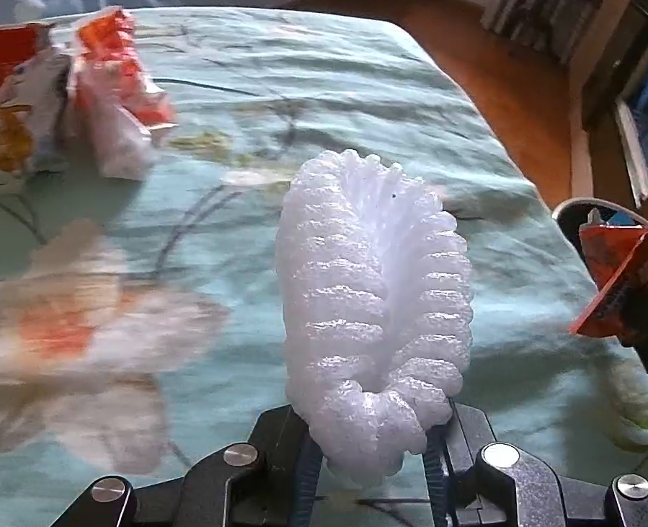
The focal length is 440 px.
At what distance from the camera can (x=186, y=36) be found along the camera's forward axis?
30.0 cm

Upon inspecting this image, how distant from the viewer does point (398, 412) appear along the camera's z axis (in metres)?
0.079

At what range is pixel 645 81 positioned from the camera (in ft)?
2.859

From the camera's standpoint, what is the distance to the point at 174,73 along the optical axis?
0.262 metres

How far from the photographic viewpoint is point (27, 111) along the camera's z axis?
0.157 m

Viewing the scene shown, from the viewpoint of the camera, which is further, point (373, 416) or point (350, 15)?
point (350, 15)

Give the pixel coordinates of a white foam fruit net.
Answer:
[375, 313]

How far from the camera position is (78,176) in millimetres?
191

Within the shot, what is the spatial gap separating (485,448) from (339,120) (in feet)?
0.717

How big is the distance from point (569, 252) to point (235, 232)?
178mm

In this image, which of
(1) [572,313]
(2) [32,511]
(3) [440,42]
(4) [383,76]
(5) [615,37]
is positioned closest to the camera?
(2) [32,511]

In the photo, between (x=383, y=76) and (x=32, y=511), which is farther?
(x=383, y=76)

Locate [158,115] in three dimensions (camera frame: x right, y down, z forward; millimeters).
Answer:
(-82, -71, 200)

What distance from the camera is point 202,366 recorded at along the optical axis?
0.147 metres

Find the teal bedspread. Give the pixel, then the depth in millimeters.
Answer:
(29,363), 130 millimeters

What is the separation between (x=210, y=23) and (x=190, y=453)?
32.4 cm

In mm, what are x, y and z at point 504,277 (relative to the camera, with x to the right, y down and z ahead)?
(85, 7, 200)

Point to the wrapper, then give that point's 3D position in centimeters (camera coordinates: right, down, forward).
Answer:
[631, 277], at (12.8, 0.6, 15.4)

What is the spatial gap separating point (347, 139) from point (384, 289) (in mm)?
168

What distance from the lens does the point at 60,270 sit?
6.20 inches
